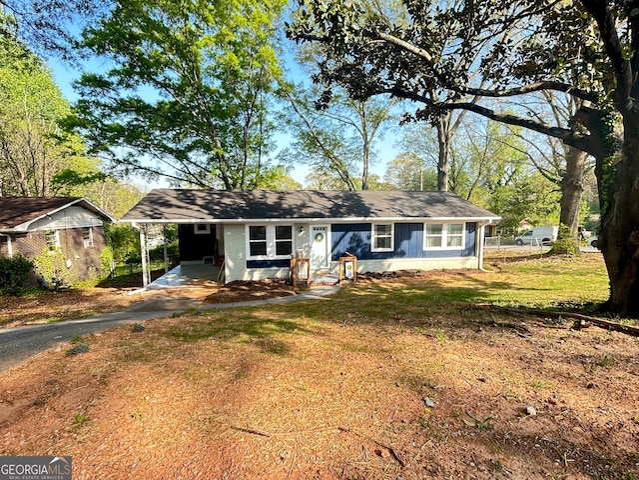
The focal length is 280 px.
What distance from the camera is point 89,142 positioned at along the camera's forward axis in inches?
632

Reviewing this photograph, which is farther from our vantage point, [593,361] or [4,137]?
[4,137]

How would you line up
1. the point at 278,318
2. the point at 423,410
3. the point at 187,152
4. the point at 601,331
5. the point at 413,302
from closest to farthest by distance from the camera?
the point at 423,410
the point at 601,331
the point at 278,318
the point at 413,302
the point at 187,152

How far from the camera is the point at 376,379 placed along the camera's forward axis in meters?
3.59

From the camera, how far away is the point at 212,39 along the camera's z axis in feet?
46.3

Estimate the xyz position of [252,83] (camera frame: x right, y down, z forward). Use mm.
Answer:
(-3975, -9217, 16734)

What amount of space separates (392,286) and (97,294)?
36.2 feet

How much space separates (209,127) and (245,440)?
1815 cm

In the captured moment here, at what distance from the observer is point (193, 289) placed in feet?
35.3

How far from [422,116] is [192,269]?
40.9ft

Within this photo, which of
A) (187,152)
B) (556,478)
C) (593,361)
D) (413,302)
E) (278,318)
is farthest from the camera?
(187,152)

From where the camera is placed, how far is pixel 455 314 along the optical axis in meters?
6.39

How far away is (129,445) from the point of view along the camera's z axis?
249 centimetres

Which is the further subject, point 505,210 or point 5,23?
point 505,210

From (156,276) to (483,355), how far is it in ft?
48.2

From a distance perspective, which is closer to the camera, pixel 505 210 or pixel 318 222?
pixel 318 222

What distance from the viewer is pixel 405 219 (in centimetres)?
1278

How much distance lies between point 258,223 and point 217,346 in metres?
7.32

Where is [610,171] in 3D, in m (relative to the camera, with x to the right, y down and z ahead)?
(5.88, -1.38, 5.73)

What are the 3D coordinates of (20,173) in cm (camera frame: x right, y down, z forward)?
(-2213, -491, 2100)

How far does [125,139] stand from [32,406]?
17462 mm

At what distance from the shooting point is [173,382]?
3512 mm

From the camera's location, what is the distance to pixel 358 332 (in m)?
5.44
